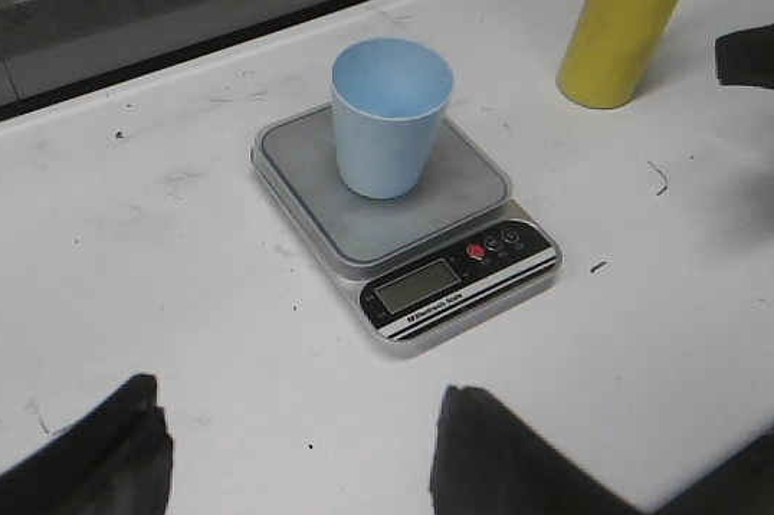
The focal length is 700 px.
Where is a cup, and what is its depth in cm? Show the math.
Pixel: (392, 84)
Edges: (392, 38), (392, 197)
Size in the image = 197 - 38 = 159 px
True size ≈ 10.1 cm
Depth = focal length · true size / size in the image = 700 · 10.1 / 159 = 44.5 cm
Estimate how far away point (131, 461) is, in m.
0.10
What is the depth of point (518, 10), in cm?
68.2
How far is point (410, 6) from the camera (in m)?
0.68
